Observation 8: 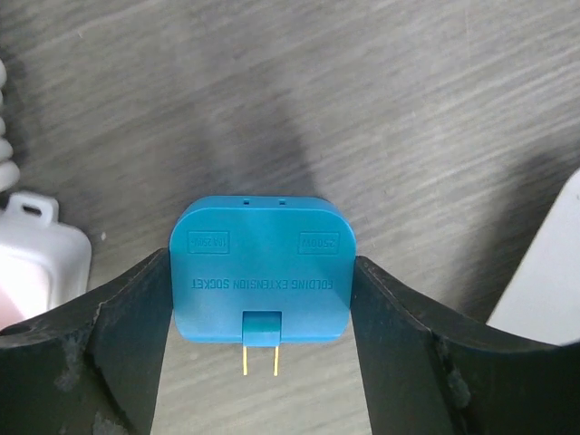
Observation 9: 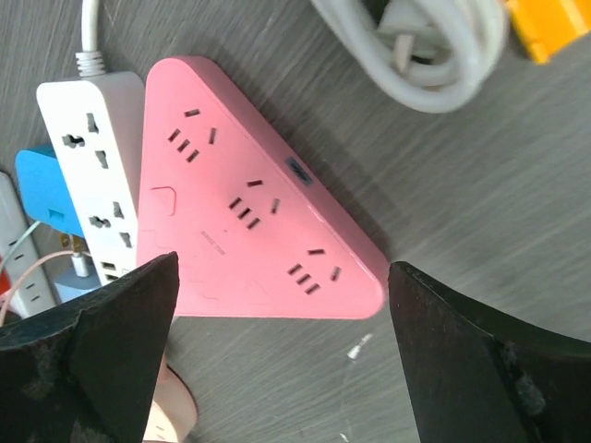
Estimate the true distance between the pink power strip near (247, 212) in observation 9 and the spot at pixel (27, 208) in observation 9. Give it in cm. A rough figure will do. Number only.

20

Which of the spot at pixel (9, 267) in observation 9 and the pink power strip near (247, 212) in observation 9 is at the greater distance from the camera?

spot at pixel (9, 267) in observation 9

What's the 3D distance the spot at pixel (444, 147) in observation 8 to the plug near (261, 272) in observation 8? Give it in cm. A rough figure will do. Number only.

8

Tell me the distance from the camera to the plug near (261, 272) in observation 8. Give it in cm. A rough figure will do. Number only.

13

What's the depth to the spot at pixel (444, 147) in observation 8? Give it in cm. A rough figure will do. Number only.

15

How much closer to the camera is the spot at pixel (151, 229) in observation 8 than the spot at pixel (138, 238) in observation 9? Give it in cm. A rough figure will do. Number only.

6

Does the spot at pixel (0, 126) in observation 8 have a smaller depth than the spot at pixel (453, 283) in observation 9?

yes

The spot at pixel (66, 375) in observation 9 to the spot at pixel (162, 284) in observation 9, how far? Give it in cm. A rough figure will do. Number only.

6

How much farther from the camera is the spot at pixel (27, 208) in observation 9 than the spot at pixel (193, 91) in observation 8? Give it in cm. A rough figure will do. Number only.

15

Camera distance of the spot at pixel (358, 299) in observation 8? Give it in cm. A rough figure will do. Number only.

13

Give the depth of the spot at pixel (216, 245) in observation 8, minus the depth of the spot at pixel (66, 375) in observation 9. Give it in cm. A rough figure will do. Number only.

6

